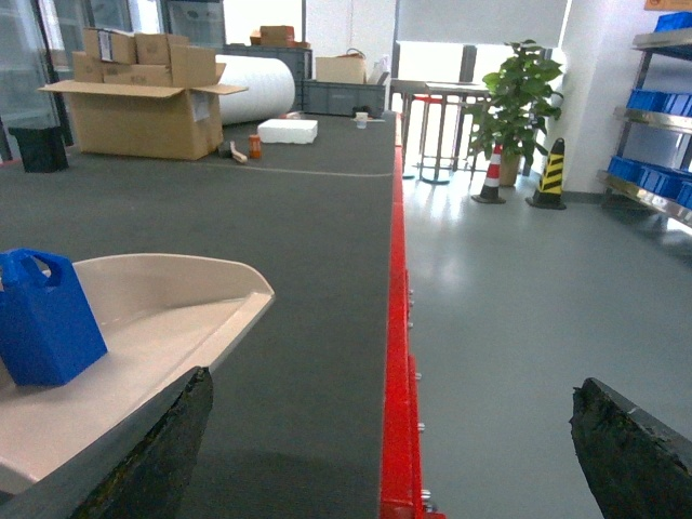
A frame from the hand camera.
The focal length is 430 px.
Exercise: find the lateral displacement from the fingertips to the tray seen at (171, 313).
Left 6.9 inches
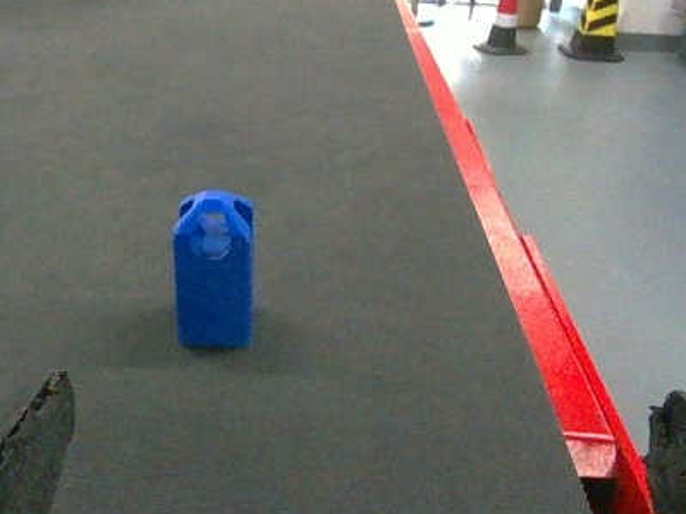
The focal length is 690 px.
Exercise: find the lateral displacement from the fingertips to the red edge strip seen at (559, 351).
Right 6.3 inches
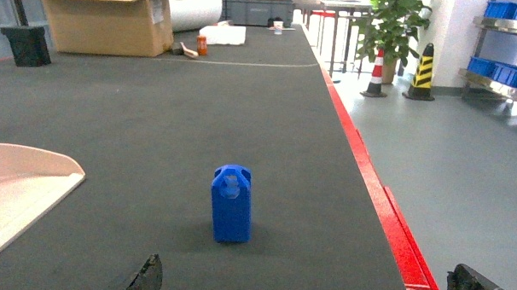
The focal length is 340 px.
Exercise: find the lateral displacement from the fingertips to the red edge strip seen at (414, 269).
Right 6.2 inches
